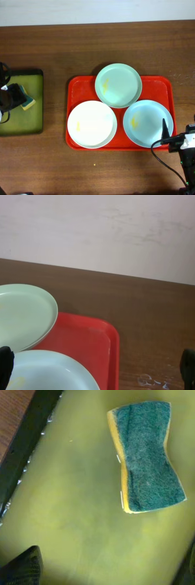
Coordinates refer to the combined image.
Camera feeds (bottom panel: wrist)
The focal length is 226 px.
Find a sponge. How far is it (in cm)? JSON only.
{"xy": [146, 456], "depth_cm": 18.6}
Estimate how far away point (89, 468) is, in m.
0.211
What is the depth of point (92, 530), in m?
0.214
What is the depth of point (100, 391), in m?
0.209
